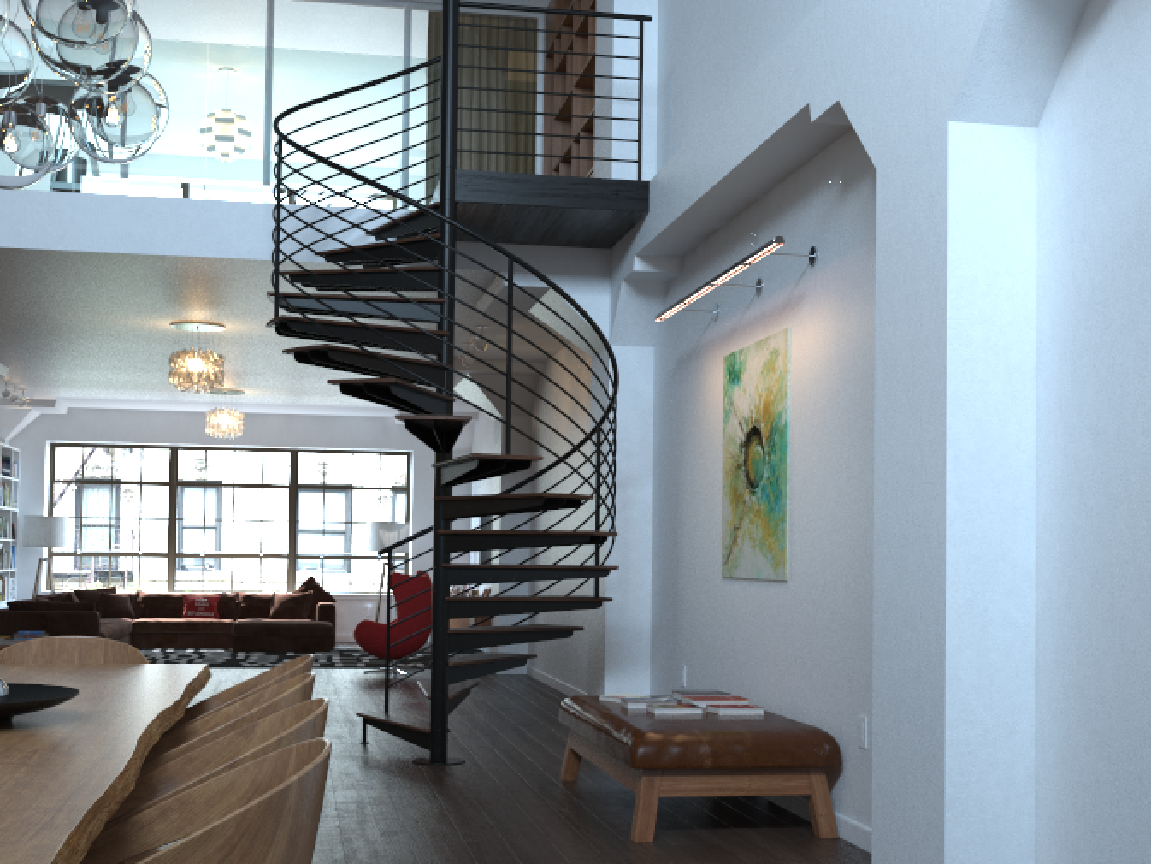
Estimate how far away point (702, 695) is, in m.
7.616
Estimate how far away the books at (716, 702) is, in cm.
732.1
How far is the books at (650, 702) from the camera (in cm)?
722.1
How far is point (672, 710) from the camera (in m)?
6.955
